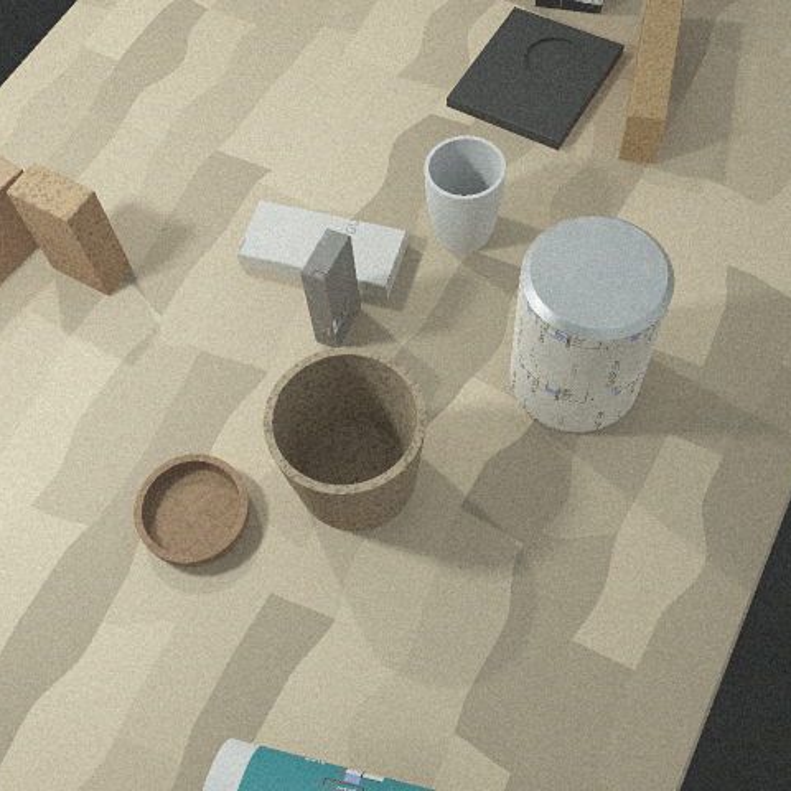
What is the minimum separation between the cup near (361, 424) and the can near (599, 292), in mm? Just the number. 61
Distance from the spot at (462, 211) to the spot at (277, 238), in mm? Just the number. 121
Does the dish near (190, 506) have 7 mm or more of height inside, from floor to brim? Yes.
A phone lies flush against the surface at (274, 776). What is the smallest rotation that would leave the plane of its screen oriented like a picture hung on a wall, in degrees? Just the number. 55
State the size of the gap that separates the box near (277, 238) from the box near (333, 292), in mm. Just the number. 8
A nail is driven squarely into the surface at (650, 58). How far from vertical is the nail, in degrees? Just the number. 0
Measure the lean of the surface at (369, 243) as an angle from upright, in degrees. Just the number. 90
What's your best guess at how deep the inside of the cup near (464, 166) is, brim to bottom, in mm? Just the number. 56
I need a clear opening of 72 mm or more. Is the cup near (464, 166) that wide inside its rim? No.
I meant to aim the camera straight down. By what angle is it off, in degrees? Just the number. 28
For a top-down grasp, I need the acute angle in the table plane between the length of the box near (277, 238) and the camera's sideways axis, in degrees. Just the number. 17
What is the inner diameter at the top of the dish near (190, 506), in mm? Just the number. 56
